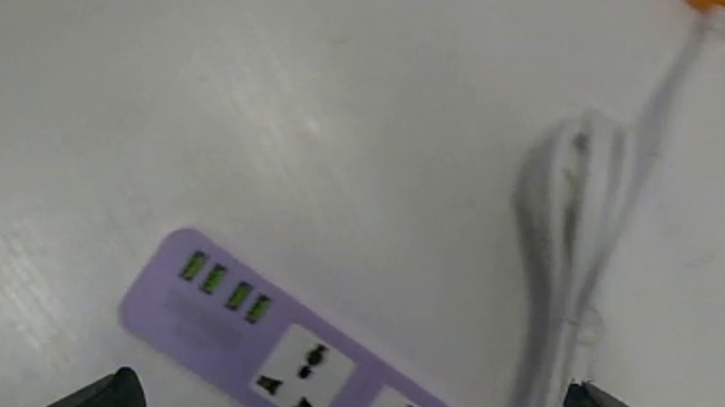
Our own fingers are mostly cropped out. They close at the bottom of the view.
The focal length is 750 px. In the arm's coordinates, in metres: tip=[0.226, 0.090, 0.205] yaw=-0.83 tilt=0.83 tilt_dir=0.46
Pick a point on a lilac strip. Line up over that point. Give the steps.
Lilac strip: pixel (298, 369)
Spot straight below the gripper: (251, 313)
Offset right in the image ≈ 0.020 m
Offset up in the image ≈ -0.024 m
Image right, in the arm's axes = (cos(yaw), sin(yaw)) = (cos(-0.83), sin(-0.83)) = (0.675, -0.738)
Image up, in the arm's axes = (-sin(yaw), cos(yaw)) = (0.738, 0.675)
Move = offset right × image right + offset up × image up = 0.020 × (0.675, -0.738) + (-0.024) × (0.738, 0.675) = (-0.004, -0.031) m
Target = tip + move = (0.226, 0.090) + (-0.004, -0.031) = (0.222, 0.059) m
Length of the move = √((-0.004)² + (-0.031)²) = 0.031 m
Lined up already (within 0.02 m)? 0.031 ≥ 0.02, so no
